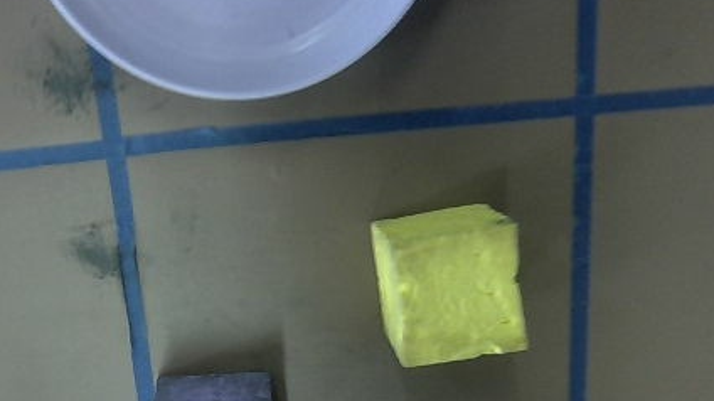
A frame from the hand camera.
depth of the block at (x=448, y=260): 14.0 in.
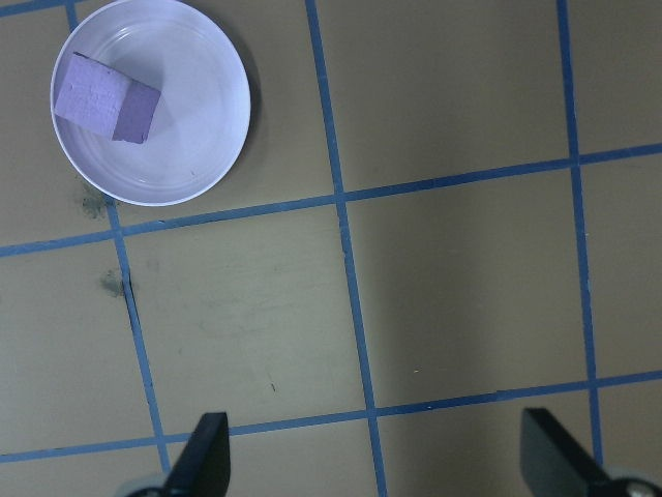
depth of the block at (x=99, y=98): 16.8 in.
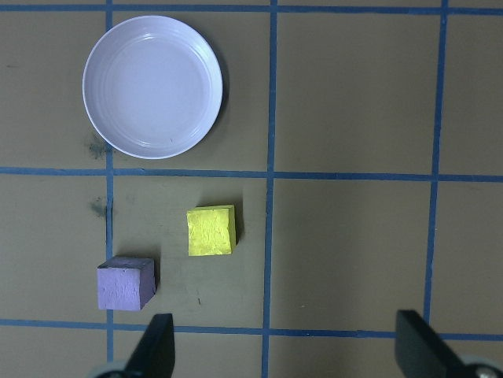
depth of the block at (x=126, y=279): 19.5 in.
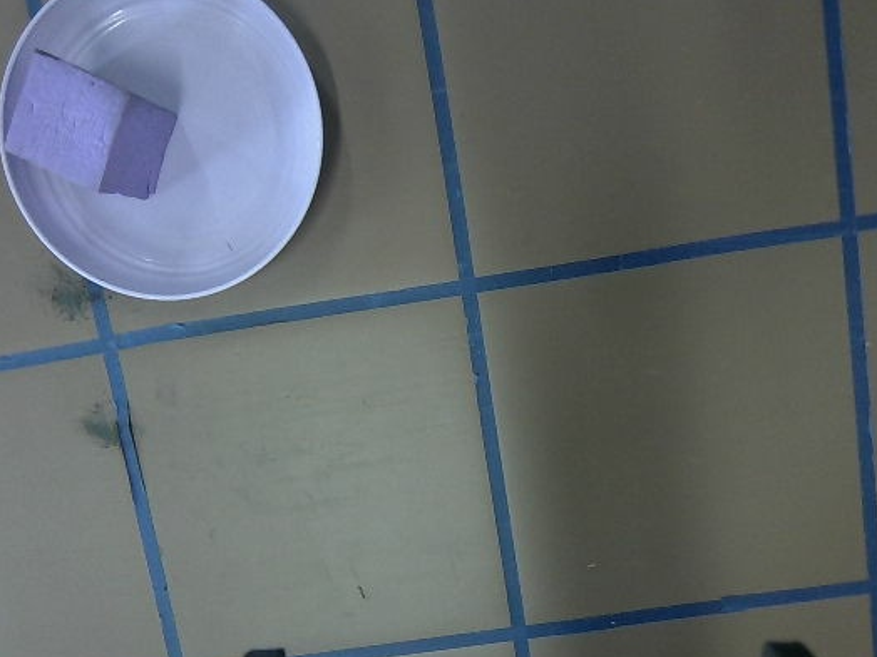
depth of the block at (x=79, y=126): 16.8 in.
